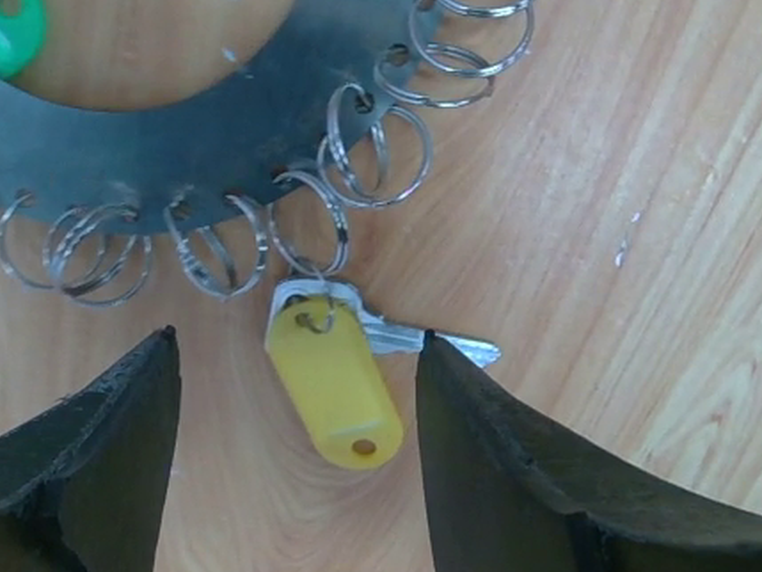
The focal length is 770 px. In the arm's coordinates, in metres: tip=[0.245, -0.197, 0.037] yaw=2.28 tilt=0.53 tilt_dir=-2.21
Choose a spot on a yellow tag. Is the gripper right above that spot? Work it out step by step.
Yellow tag: at (325, 361)
Where the gripper would land: (311, 296)
Gap right in the picture: about 0.005 m
Gap up in the picture: about -0.015 m
Picture right, in the arm's axes = (cos(yaw), sin(yaw)) = (cos(2.28), sin(2.28)) = (-0.651, 0.759)
Picture up, in the arm's axes = (-sin(yaw), cos(yaw)) = (-0.759, -0.651)
Move = gap right * picture right + gap up * picture up = 0.005 * (-0.651, 0.759) + (-0.015) * (-0.759, -0.651) = (0.008, 0.014) m
Target = tip + move = (0.245, -0.197) + (0.008, 0.014) = (0.253, -0.183) m
Length of the move = sqrt(0.008^2 + 0.014^2) = 0.016 m
Lined up (within 0.02 m)? 0.016 < 0.02, so yes
